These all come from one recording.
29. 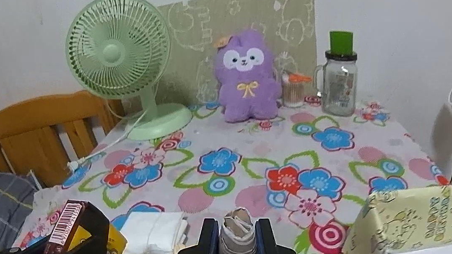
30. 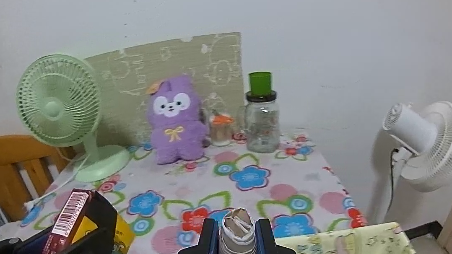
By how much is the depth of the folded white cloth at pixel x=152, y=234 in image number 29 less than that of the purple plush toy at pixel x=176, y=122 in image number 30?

12.2 in

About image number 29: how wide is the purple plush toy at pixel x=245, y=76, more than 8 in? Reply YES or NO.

NO

